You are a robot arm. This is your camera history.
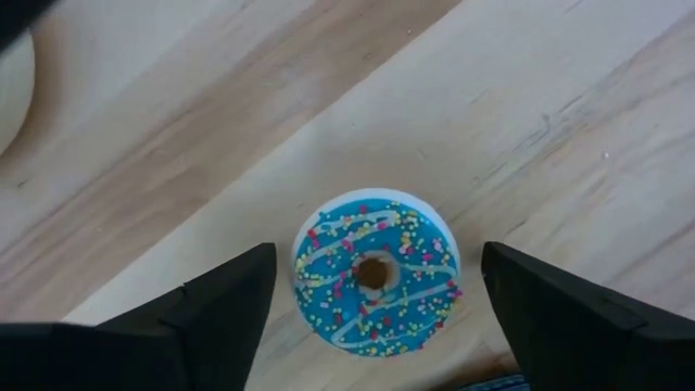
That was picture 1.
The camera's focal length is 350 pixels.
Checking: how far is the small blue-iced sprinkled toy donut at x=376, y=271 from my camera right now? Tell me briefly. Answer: I'd say 10.3 cm.
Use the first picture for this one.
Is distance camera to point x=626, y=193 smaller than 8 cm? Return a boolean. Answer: false
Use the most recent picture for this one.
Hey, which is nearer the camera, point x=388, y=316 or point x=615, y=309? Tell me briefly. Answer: Should be point x=615, y=309.
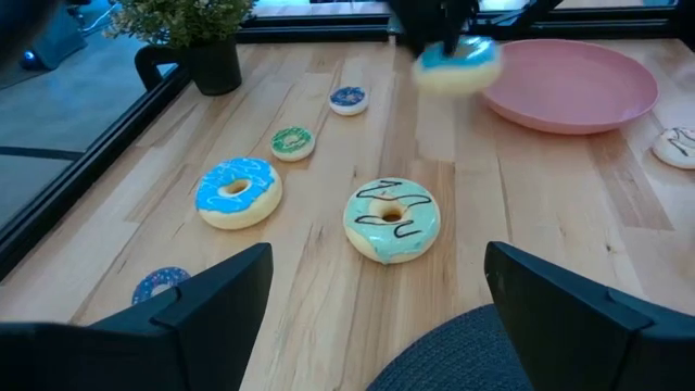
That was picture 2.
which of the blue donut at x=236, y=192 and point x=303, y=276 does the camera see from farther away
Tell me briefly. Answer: The blue donut at x=236, y=192 is farther.
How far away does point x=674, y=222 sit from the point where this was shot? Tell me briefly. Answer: Maybe 30.6 cm.
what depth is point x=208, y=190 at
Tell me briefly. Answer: Around 34.4 cm.
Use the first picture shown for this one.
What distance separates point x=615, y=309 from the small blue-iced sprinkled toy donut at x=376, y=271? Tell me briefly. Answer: Best guess: 5.6 cm.
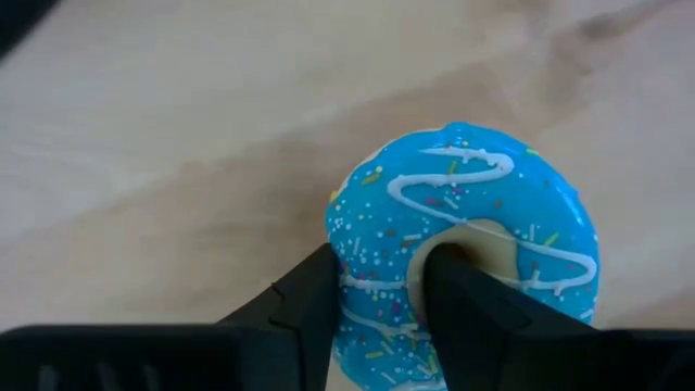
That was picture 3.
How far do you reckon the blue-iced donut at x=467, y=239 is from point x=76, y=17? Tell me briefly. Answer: About 14.3 cm, straight-line.
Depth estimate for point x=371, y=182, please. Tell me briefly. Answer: I'd estimate 9.0 cm.
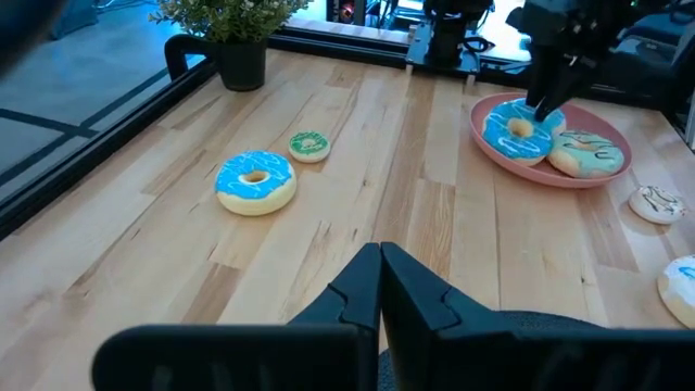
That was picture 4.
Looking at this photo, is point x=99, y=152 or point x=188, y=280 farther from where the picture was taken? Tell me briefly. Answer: point x=99, y=152
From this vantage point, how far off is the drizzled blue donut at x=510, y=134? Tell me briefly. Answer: About 43.6 cm.
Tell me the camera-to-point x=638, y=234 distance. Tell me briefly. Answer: I'd say 37.8 cm.
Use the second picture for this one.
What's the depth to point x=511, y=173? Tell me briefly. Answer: The depth is 36.5 cm.
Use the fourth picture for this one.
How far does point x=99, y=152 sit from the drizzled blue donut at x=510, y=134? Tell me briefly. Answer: It's about 49.7 cm.
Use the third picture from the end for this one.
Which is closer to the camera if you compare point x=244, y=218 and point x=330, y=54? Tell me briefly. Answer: Closer: point x=244, y=218
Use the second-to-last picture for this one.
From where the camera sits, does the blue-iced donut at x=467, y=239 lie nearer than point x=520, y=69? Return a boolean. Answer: true
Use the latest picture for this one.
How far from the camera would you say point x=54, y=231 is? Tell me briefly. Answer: Maybe 33.8 cm.
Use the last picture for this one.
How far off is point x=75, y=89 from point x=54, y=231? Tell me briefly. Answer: Estimated: 262.4 cm.
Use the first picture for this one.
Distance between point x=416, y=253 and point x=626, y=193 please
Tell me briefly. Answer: ~7.7 cm
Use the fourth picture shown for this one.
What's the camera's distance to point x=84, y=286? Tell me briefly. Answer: 29.9 cm.
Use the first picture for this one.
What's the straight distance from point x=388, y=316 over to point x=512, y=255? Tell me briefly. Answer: Best guess: 3.8 cm.
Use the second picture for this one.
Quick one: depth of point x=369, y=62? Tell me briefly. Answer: Roughly 56.1 cm from the viewpoint.
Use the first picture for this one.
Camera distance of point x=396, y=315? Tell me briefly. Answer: About 10.2 cm.
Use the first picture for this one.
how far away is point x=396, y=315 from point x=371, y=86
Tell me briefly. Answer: Roughly 7.1 cm in a straight line.
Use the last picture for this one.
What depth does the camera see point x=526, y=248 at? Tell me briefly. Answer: It's roughly 35.6 cm from the lens.
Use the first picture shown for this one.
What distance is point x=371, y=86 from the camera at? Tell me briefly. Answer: Close to 11.2 cm.
